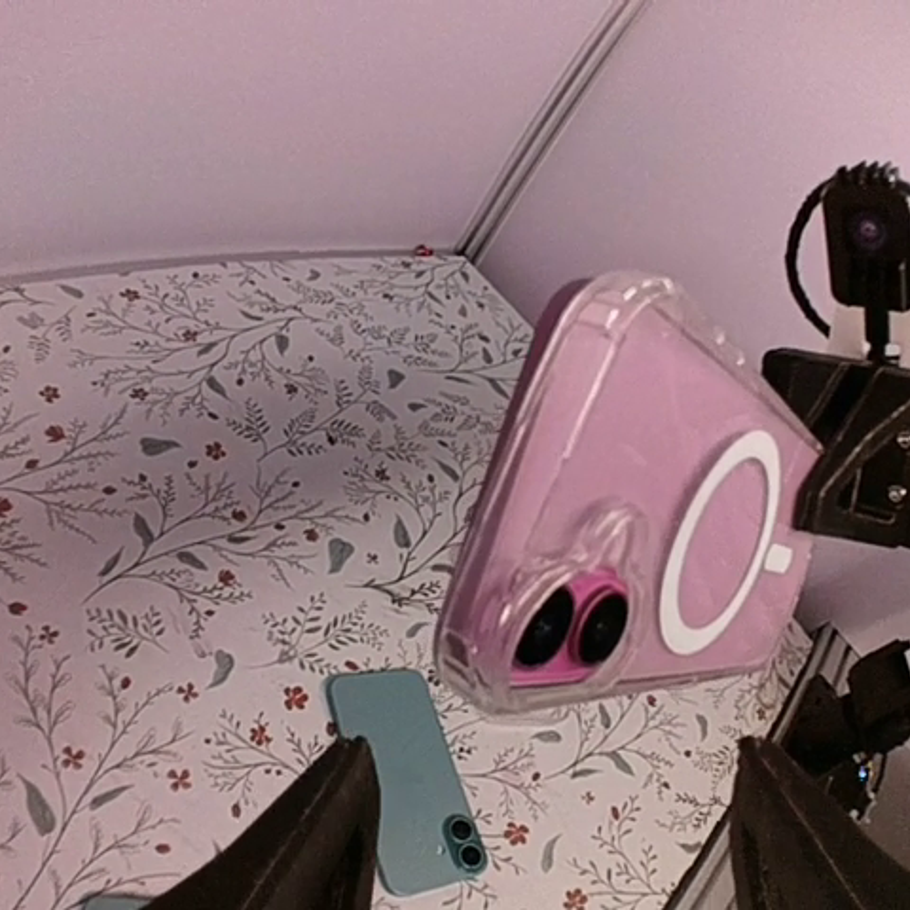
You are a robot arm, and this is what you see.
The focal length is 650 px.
<question>Suppose scene points in front of the lens get negative z values. Which object's z is the maximum of the two, the cased pink phone @ (x=636, y=558) or the teal phone @ (x=429, y=848)?</question>
<answer>the cased pink phone</answer>
<question>For the cased pink phone @ (x=636, y=558) to be deleted by the crop, which half of the frame should be trimmed off, right or left?</question>
<answer>right</answer>
<question>If this photo were printed on clear film and viewed from the front, would the teal phone @ (x=429, y=848) be on the left or right of the cased pink phone @ (x=636, y=558)?</question>
<answer>left</answer>
<question>Sweeping your gaze up the frame from its lower edge, which would you notice first, the teal phone @ (x=429, y=848) or the cased pink phone @ (x=636, y=558)?</question>
<answer>the teal phone</answer>
